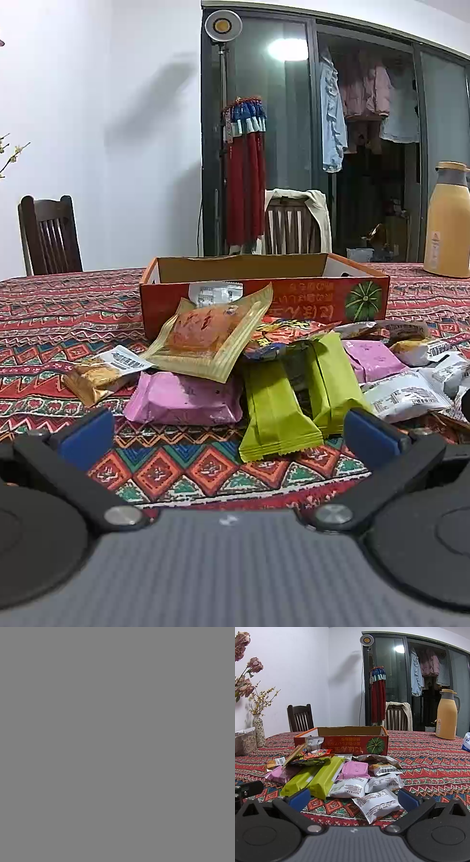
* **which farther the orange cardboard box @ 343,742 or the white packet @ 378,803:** orange cardboard box
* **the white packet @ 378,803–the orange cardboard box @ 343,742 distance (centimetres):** 27
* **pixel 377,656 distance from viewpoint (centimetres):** 196
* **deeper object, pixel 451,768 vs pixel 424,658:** pixel 424,658
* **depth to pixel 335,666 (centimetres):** 196
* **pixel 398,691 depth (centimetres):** 208
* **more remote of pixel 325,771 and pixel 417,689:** pixel 417,689
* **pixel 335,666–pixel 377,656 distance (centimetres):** 76
